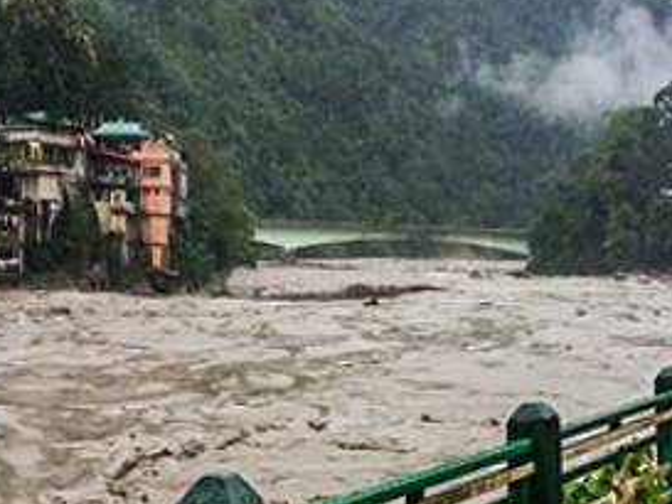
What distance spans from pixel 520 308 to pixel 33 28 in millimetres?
34261

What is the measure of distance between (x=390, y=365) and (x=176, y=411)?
9732 millimetres

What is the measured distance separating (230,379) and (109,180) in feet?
121

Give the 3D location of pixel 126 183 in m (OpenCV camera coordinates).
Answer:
(-11.19, -3.69, 61.97)

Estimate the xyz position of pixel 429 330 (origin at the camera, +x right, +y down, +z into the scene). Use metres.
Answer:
(3.24, 2.73, 41.12)

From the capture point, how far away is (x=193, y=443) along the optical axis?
1799cm

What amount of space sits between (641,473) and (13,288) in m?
49.5

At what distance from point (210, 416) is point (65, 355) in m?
10.5

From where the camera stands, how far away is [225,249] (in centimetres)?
7079

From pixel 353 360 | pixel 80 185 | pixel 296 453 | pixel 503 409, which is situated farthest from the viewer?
pixel 80 185

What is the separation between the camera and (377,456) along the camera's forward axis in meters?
17.3

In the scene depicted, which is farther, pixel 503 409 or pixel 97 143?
pixel 97 143

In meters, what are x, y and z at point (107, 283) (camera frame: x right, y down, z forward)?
(-11.66, 1.61, 59.22)

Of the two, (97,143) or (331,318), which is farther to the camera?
(97,143)

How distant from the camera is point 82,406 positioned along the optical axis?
71.5 feet

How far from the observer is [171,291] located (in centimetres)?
6208

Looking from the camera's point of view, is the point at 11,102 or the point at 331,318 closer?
the point at 331,318

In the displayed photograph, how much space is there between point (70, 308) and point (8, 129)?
17348mm

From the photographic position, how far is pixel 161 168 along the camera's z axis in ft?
207

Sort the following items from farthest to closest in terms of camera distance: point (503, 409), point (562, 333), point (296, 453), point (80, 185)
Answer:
1. point (80, 185)
2. point (562, 333)
3. point (503, 409)
4. point (296, 453)

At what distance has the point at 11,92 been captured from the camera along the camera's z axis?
2731 inches

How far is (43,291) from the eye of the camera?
52.7 m

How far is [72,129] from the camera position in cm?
6168
